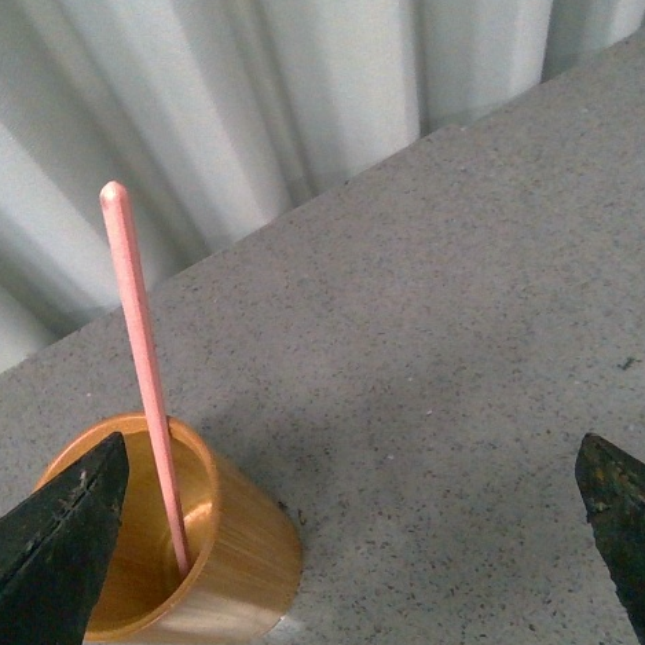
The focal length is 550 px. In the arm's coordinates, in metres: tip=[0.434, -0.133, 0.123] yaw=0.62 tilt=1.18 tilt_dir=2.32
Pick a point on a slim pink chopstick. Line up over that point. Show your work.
Slim pink chopstick: at (116, 200)
Where the gripper would land: (437, 620)
Error right in the picture ≈ -0.065 m
Error up in the picture ≈ 0.087 m
Picture right, in the arm's axes = (cos(yaw), sin(yaw)) = (cos(0.62), sin(0.62)) = (0.814, 0.581)
Picture up, in the arm's axes = (-sin(yaw), cos(yaw)) = (-0.581, 0.814)
Move = error right × picture right + error up × picture up = -0.065 × (0.814, 0.581) + 0.087 × (-0.581, 0.814) = (-0.103, 0.033) m
Goal = tip + move = (0.434, -0.133) + (-0.103, 0.033) = (0.331, -0.100) m
Distance to move = √((-0.103)² + 0.033²) = 0.108 m
Already lined up (within 0.02 m)? 0.108 ≥ 0.02, so no
